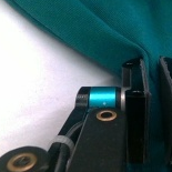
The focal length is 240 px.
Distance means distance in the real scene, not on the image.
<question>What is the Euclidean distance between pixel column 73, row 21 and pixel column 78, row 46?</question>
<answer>approximately 13 millimetres</answer>
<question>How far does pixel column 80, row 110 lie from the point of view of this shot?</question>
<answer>approximately 83 millimetres</answer>
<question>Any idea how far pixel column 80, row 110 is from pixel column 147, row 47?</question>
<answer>approximately 46 millimetres</answer>
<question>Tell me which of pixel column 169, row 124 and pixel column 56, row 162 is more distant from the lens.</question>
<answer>pixel column 169, row 124</answer>
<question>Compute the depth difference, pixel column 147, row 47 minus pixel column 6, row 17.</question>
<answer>approximately -25 millimetres</answer>
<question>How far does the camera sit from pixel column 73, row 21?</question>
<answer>approximately 109 millimetres</answer>
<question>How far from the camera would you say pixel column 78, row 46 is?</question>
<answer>approximately 104 millimetres</answer>
